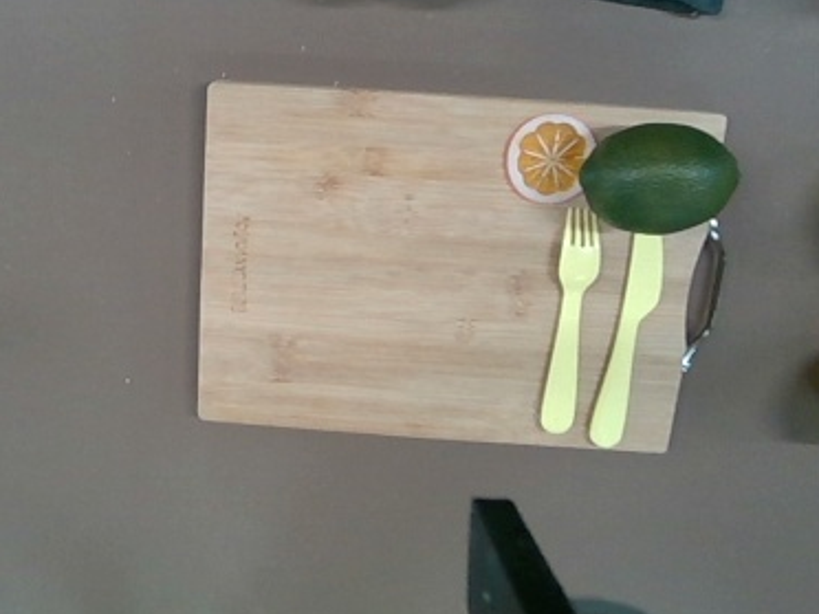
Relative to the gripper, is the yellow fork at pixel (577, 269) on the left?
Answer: nope
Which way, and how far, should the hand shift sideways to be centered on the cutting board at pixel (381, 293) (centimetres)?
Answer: right: 8.1cm
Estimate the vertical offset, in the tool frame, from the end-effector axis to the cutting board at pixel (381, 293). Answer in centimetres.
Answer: down: 4.5cm
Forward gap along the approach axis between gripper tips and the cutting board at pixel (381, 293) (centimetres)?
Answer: roughly 40.6cm
